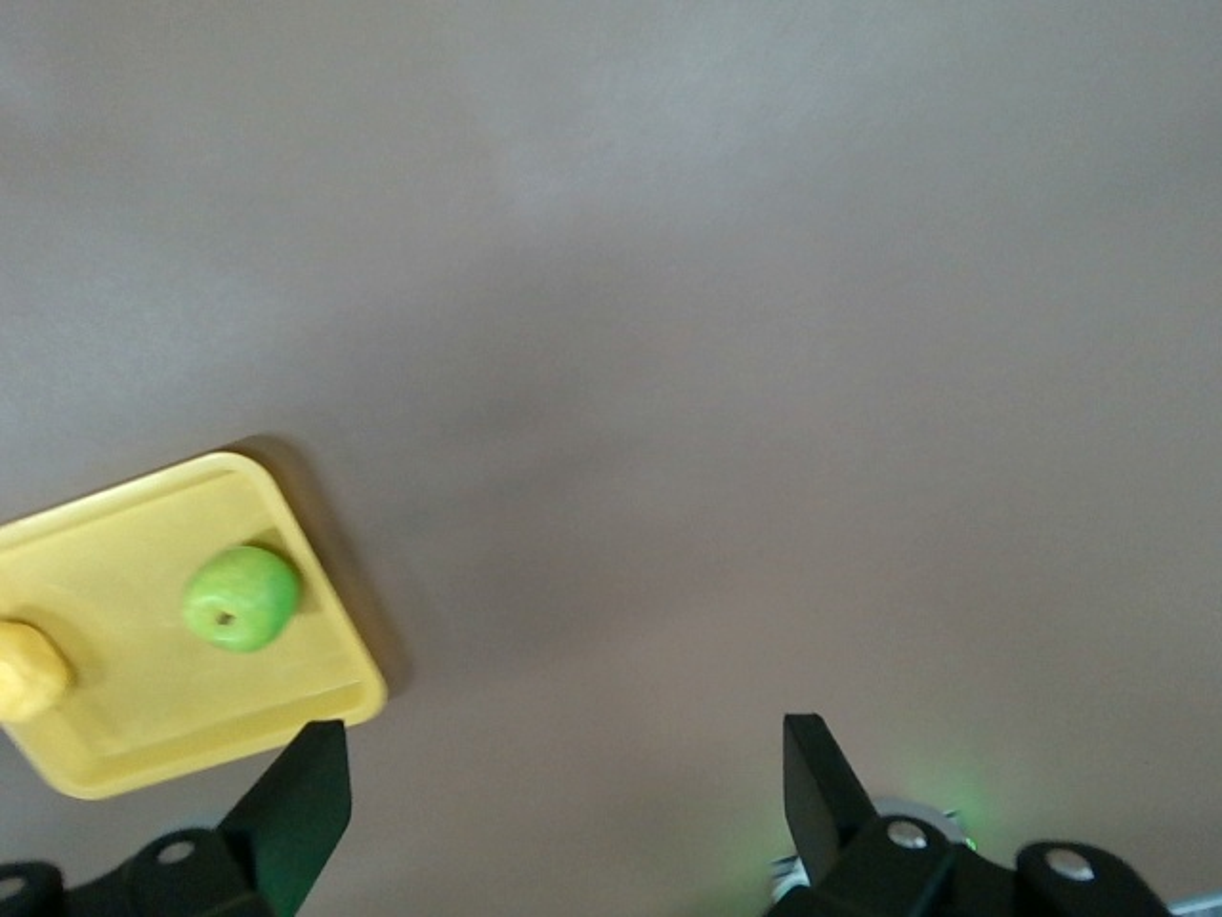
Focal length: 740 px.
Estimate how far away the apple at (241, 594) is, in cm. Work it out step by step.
True span ≈ 8.2 cm
Endpoints: (211, 644), (270, 550)
Apparent span = √((270 − 211)² + (644 − 550)²) = 111 px
Distance = focal length × true span ÷ apparent span = 740 × 8.2 ÷ 111 = 54.7 cm
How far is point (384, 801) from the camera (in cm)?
71.3
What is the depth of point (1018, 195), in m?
0.514
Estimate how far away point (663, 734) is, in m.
0.682
